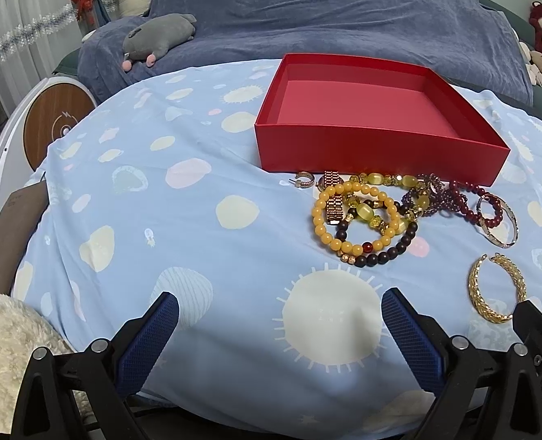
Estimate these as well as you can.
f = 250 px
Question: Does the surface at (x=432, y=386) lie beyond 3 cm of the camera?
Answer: yes

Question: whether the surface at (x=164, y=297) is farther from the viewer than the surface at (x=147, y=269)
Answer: no

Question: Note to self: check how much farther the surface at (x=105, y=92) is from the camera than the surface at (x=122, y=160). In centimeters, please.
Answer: ~60.5 cm

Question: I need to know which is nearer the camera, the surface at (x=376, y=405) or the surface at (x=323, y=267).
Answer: the surface at (x=376, y=405)

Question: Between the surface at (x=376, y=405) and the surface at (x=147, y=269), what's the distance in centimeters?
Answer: ~17.3 cm

